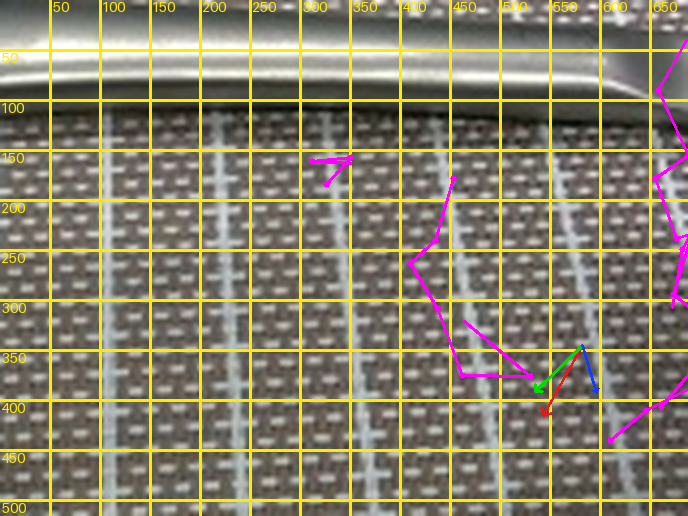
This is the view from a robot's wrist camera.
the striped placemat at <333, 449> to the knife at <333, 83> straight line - 4.1 cm
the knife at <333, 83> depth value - 10.8 cm
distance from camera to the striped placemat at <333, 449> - 9.7 cm
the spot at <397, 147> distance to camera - 11.1 cm
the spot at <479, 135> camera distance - 11.3 cm
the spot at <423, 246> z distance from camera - 10.7 cm
